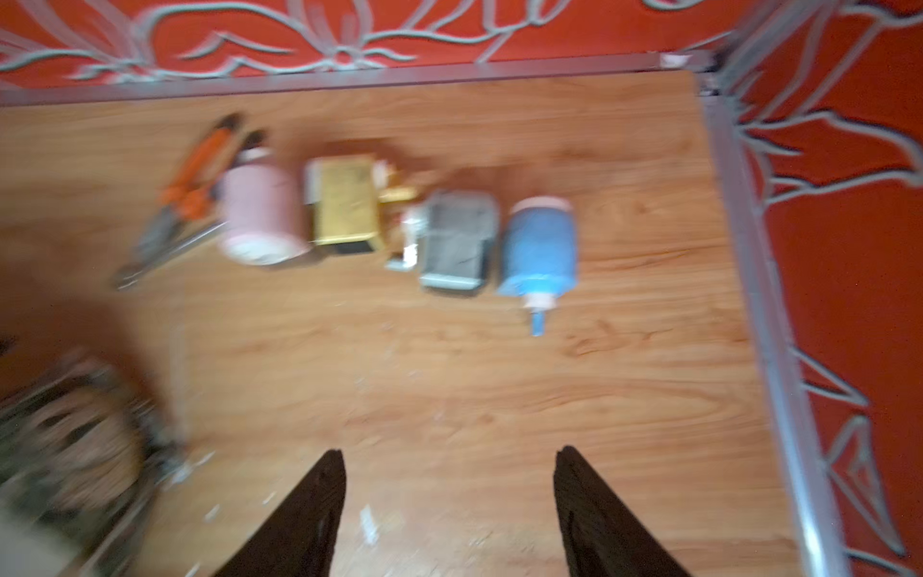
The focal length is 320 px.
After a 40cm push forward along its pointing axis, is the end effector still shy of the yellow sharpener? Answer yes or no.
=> no
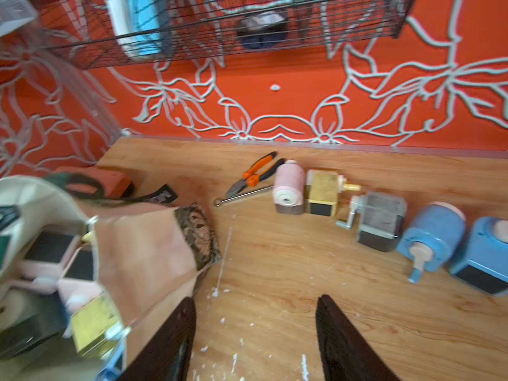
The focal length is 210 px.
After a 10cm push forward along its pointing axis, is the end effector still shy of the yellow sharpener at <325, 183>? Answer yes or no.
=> yes
